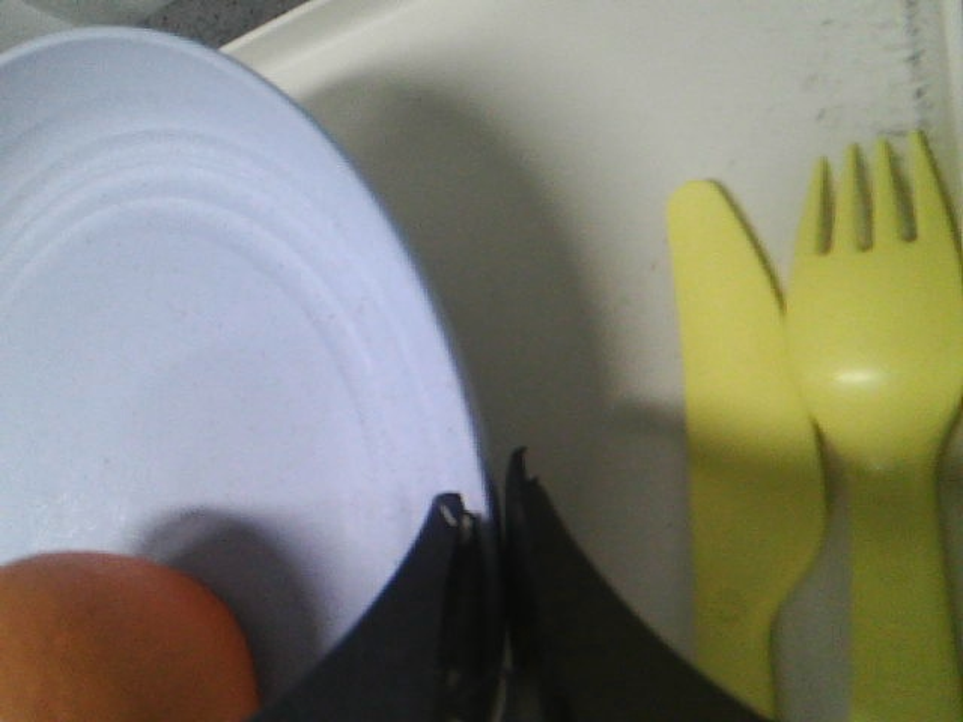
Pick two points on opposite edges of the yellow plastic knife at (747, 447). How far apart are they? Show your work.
Actual span ≈ 2.1 cm
Opposite edges: (688, 451), (817, 443)
Span in the image = √((817 − 688)² + (451 − 443)²) = 129 px
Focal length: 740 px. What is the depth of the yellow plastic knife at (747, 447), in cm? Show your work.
Distance from the camera = focal length × actual span / span in the image = 740 × 2.1 / 129 = 12.0 cm
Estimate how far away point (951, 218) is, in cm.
11.3
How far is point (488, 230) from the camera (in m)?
0.18
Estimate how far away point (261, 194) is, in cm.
15.9
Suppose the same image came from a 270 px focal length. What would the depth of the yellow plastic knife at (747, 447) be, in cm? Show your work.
Distance from the camera = focal length × actual span / span in the image = 270 × 2.1 / 129 = 4.4 cm
